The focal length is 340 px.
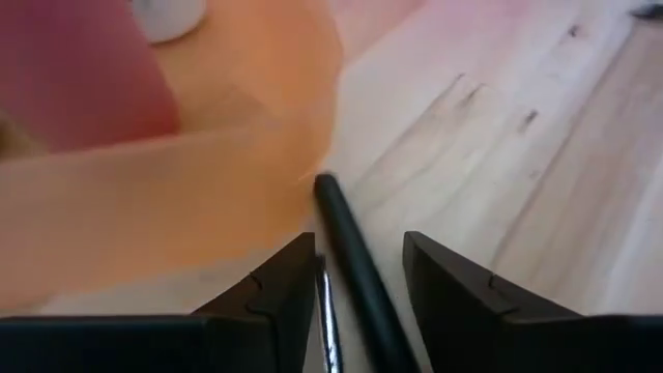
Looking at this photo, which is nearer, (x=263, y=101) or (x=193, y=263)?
(x=193, y=263)

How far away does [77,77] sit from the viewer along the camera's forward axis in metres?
0.09

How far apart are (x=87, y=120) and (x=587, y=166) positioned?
0.18 metres

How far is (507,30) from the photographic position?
18.0cm

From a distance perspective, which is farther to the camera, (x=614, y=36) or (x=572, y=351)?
(x=614, y=36)

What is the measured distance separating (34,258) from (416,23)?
19.5cm

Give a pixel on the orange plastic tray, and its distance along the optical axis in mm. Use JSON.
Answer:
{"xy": [156, 197], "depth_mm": 118}

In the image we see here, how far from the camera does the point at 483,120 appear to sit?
0.15m

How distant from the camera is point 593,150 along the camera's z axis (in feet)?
0.46

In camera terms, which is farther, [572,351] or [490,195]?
[490,195]

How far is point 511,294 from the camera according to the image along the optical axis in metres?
0.07

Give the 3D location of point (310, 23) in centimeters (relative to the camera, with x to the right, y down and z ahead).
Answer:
(-1.2, -8.7, 17.5)

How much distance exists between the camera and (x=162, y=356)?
0.04 m

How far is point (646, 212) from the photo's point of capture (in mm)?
125

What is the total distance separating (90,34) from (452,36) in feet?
0.52

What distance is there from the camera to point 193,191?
0.397ft

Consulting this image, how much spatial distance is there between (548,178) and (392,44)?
0.10 m

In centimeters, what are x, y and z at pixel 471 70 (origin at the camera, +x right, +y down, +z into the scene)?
(6.7, -5.8, 16.2)
